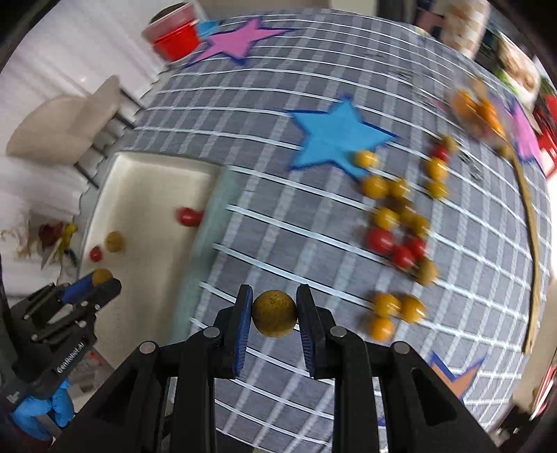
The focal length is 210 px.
Operator: Please report the distance between the lens and the spot at column 307, row 305. Use a full sentence.
Robot: From where the picture was taken, the spot at column 307, row 305 is about 9.4 cm away.
Operator: Please report the distance between the lens and the spot at column 226, row 87. Use a full sentence.
Robot: From where the picture was taken, the spot at column 226, row 87 is about 25.8 cm away.
Operator: Please report the distance between the lens and the spot at column 296, row 55. Use a full sentence.
Robot: From where the picture was taken, the spot at column 296, row 55 is about 24.6 cm away.
Operator: Please report the distance between the lens and the spot at column 302, row 259. Use a full sentence.
Robot: From where the picture was taken, the spot at column 302, row 259 is about 19.8 cm away.
